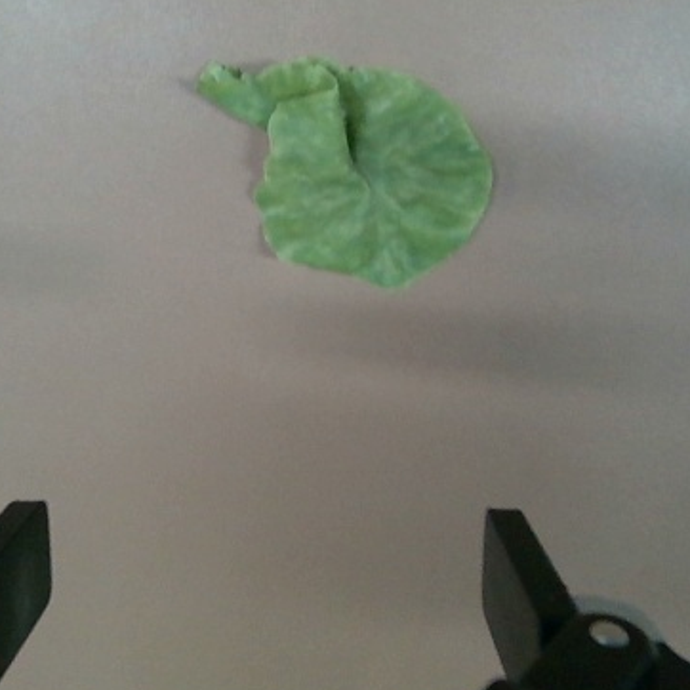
Q: Sideways, where's the lettuce at (374, 189) compared to the fingertips (centimeters)?
A: right 4.0 cm
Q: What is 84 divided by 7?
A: 12
Q: How much more forward travel do the fingers need to be level with the lettuce at (374, 189) (centimeters)?
A: approximately 21.3 cm
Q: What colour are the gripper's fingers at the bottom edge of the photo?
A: Black
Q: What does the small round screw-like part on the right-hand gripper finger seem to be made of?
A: Metal
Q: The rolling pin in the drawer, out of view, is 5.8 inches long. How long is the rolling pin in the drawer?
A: 5.8 inches
Q: In the gripper frame, how far must I translate up or down so I'm aligned with the lettuce at (374, 189) (centimeters)?
A: up 8.2 cm
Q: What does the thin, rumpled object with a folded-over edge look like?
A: A lettuce leaf
